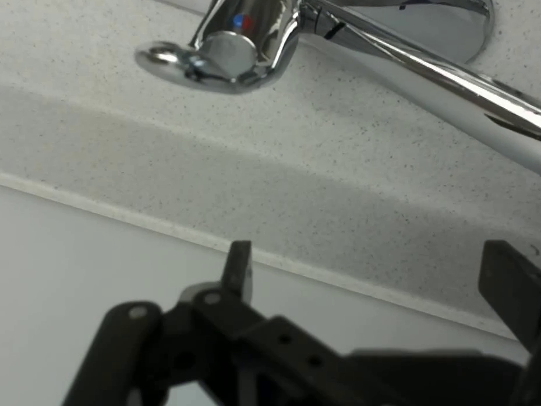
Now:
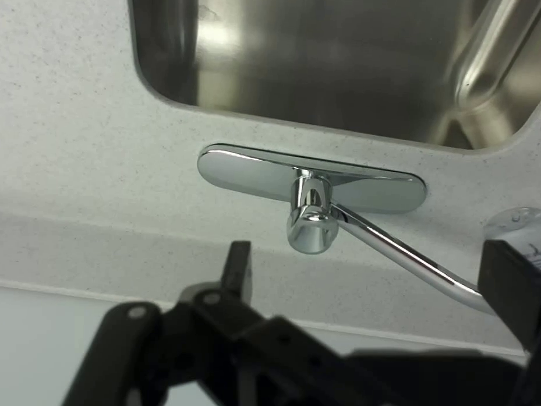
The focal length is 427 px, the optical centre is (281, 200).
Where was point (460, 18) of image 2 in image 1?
out of view
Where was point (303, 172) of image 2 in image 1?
out of view
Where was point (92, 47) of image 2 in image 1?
out of view
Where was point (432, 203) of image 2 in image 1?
[503, 53]
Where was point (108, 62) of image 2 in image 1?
out of view
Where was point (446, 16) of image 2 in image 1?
out of view
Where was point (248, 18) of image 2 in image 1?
out of view
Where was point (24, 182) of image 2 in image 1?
out of view
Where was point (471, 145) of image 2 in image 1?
out of view
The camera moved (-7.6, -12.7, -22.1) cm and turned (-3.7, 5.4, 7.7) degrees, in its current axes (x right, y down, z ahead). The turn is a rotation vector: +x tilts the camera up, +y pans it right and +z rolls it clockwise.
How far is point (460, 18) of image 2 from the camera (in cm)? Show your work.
Same point in image 1: out of view, so can't triangulate
Depth ~ 49.4 cm
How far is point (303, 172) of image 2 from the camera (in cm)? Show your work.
Same point in image 1: out of view, so can't triangulate
Depth ~ 45.7 cm
